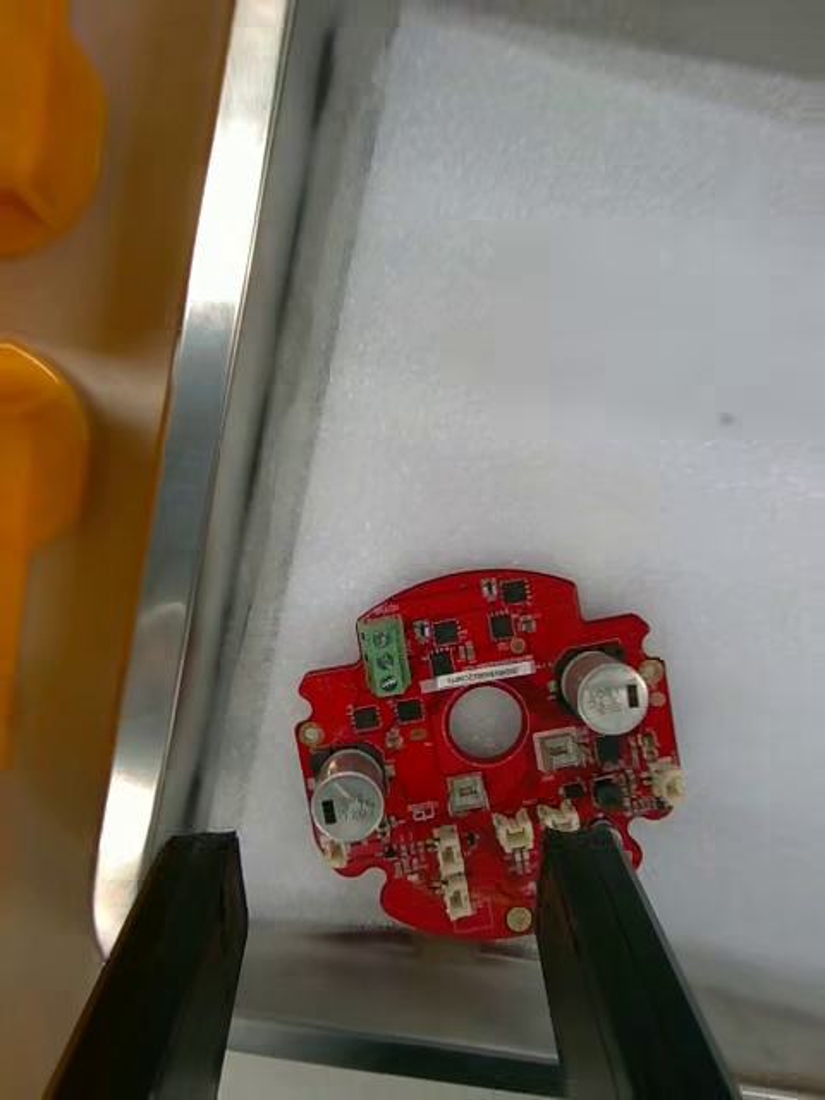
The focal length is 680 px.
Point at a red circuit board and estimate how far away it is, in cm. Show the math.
Pixel: (421, 765)
Edges: (306, 784), (672, 723)
Span in pixels = √((672 − 306)² + (784 − 723)²) = 371 px
Actual span ≈ 9.2 cm
Depth = focal length × actual span / span in pixels = 680 × 9.2 / 371 = 16.9 cm
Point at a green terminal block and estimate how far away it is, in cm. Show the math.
Pixel: (382, 647)
Edges: (379, 619), (390, 695)
Span in pixels = √((390 − 379)² + (695 − 619)²) = 77 px
Actual span ≈ 1.8 cm
Depth = focal length × actual span / span in pixels = 680 × 1.8 / 77 = 15.9 cm
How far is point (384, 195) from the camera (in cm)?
15.0
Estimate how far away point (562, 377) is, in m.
0.16
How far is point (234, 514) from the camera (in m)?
0.15
